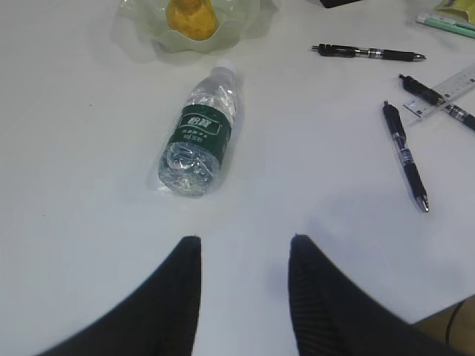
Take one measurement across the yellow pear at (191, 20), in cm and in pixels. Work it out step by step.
True size ≈ 6.9 cm
Opposite edges: (167, 20), (216, 20)
Apparent size = 216 − 167 = 49 px
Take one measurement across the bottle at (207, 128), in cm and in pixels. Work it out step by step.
True size ≈ 5.6 cm
Opposite edges: (180, 116), (228, 138)
Apparent size = √((228 − 180)² + (138 − 116)²) = 53 px
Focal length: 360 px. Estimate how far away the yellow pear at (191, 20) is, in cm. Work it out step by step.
Depth = focal length × true size ÷ apparent size = 360 × 6.9 ÷ 49 = 50.7 cm
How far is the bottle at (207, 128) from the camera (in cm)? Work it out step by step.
Depth = focal length × true size ÷ apparent size = 360 × 5.6 ÷ 53 = 38.0 cm
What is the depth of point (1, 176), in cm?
43.6
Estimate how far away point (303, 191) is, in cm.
38.8
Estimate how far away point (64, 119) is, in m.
0.480
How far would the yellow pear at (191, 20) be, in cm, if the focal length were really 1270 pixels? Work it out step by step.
Depth = focal length × true size ÷ apparent size = 1270 × 6.9 ÷ 49 = 178.8 cm
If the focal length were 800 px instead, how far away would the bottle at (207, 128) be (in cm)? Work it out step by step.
Depth = focal length × true size ÷ apparent size = 800 × 5.6 ÷ 53 = 84.5 cm
